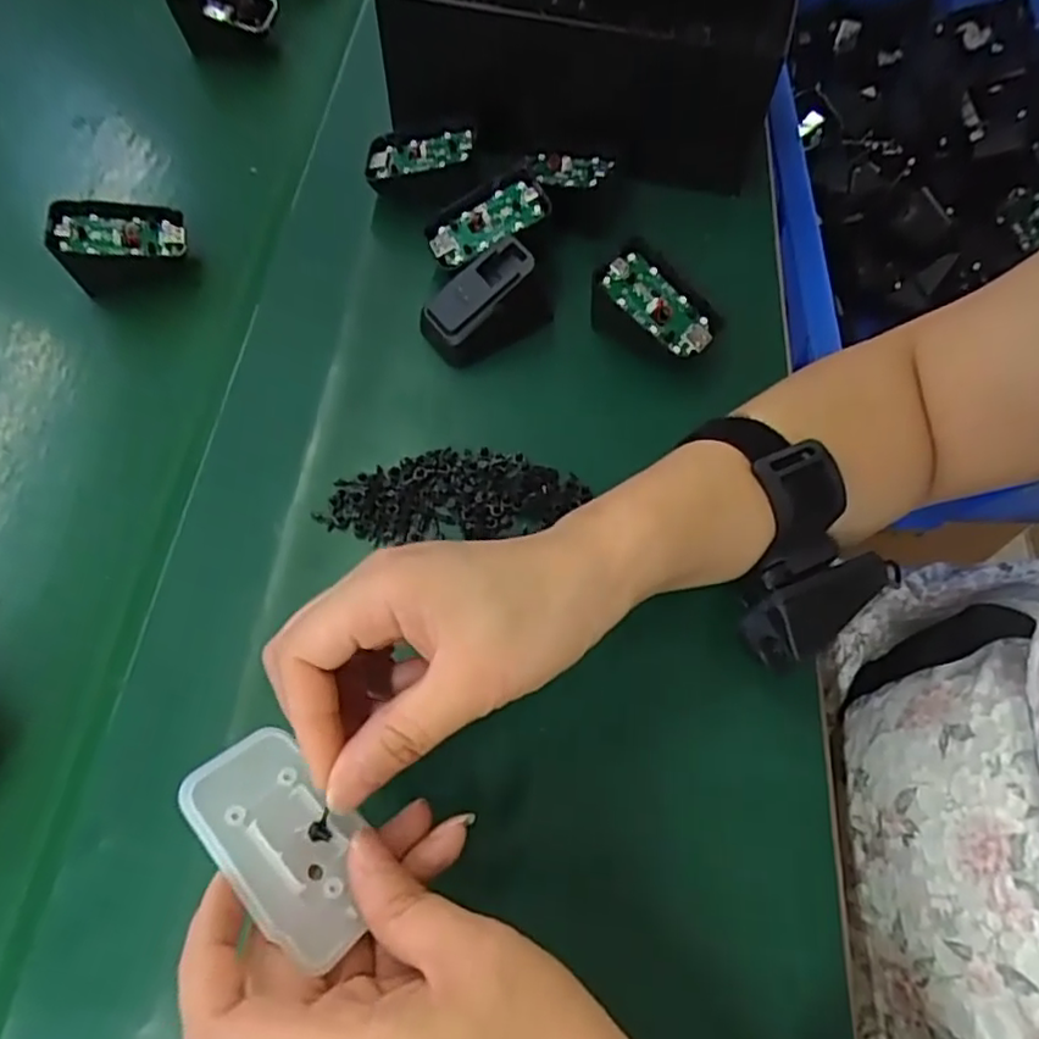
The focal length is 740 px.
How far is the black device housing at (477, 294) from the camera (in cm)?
40.9
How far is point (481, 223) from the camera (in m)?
0.418
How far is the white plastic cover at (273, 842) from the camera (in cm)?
22.9
